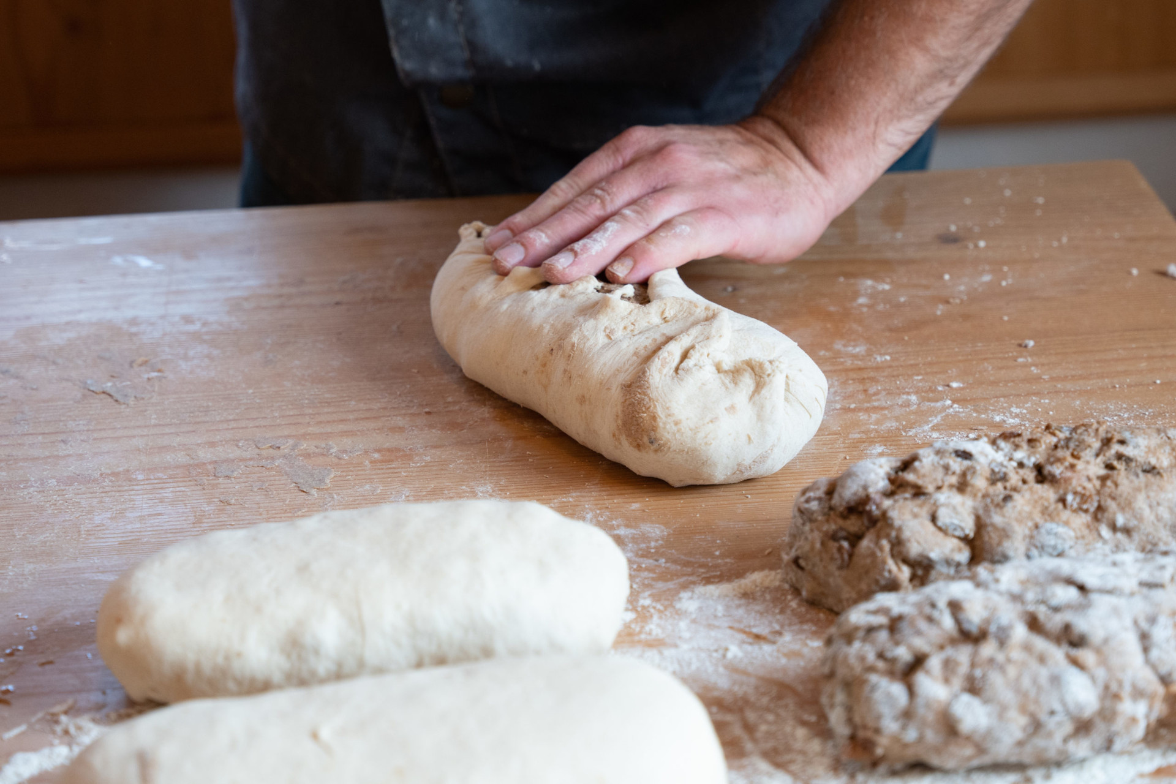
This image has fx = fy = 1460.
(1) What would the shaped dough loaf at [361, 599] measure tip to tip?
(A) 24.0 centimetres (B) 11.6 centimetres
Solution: A
